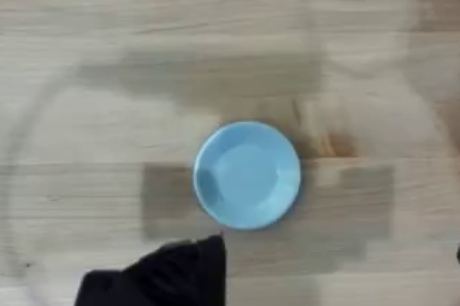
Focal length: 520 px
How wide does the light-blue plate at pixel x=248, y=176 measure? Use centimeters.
Just about 8.2 cm.
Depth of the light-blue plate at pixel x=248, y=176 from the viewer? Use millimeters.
Its depth is about 387 mm.
